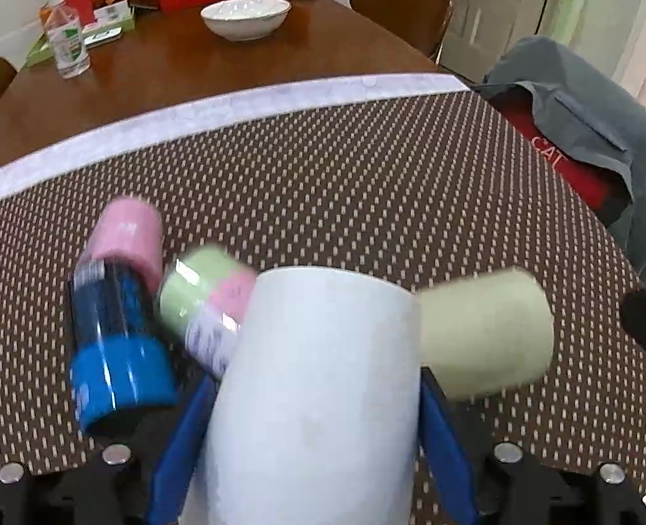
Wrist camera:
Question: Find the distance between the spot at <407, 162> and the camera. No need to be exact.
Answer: About 40 centimeters from the camera.

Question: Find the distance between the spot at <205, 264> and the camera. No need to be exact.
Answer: About 23 centimeters from the camera.

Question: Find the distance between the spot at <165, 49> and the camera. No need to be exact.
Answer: About 60 centimeters from the camera.

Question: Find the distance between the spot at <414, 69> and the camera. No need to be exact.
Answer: About 56 centimeters from the camera.

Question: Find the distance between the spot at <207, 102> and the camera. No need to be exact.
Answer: About 46 centimeters from the camera.

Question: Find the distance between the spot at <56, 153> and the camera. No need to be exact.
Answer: About 40 centimeters from the camera.

